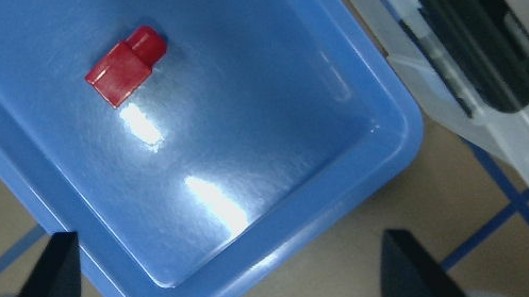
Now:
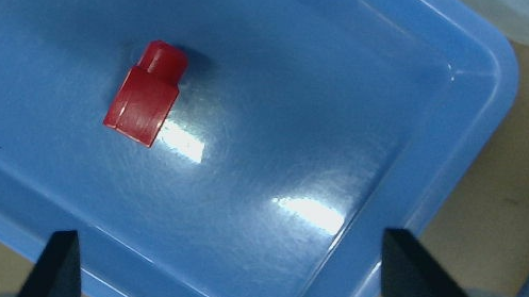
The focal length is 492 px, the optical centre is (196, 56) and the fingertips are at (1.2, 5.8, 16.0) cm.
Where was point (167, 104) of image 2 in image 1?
[139, 79]
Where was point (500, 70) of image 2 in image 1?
[408, 134]
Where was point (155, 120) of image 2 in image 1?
[126, 89]
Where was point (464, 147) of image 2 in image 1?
[362, 185]
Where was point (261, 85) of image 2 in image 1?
[219, 88]
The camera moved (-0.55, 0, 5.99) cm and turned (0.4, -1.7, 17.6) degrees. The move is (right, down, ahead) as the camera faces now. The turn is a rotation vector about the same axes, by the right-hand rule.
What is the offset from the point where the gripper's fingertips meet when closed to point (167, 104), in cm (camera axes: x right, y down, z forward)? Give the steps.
In image 1: (139, 79)
Lens distortion: small
Corrected for the turn = (139, 79) rotated by (-0.4, 1.7, -17.6) degrees = (164, 96)
Parallax in y = 96 - 104 = -8 px, too small to triangulate
Depth by eye ~ 27.8 cm
Right of the camera = (x - centre x) * depth / focal length = (167 - 196) * 27.8 / 492 = -1.6 cm
Down from the camera = (y - centre y) * depth / focal length = (104 - 56) * 27.8 / 492 = 2.7 cm
Offset = (right, down, depth) - fingertips = (-1.6, 2.7, 27.8) - (1.2, 5.8, 16.0) = (-2.8, -3.1, 11.8) cm
Between the fingers? no
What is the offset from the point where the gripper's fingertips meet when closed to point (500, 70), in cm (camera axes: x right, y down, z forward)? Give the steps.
In image 1: (408, 134)
Lens distortion: small
Corrected for the turn = (408, 134) rotated by (-0.4, 1.7, -17.6) degrees = (440, 68)
Parallax in x = 440 - 500 = -60 px
Pixels from centre = 440 - 196 = 244 px
Depth = (focal length * move right - pixels from centre * move ahead) / parallax = (492 * (-0.55) - 244 * 5.99) / (-60) = (-270.6 - 1461.56) / (-60) = -1732.16 / (-60) = 28.9 cm
Right of the camera = (x - centre x) * depth / focal length = (500 - 196) * 28.9 / 492 = 17.9 cm
Down from the camera = (y - centre y) * depth / focal length = (70 - 56) * 28.9 / 492 = 0.8 cm
Offset = (right, down, depth) - fingertips = (17.9, 0.8, 28.9) - (1.2, 5.8, 16.0) = (16.7, -5.0, 12.9) cm
Between the fingers? no
